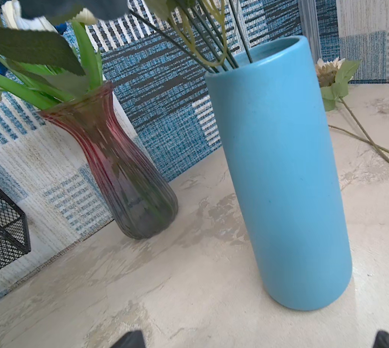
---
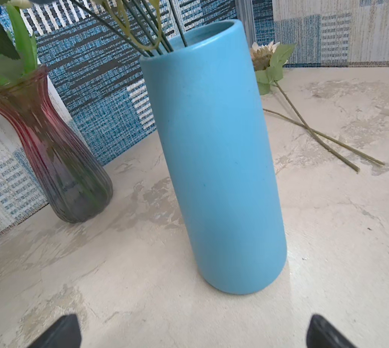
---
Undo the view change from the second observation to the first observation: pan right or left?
right

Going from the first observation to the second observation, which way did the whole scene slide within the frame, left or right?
left

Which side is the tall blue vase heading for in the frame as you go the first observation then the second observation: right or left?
left

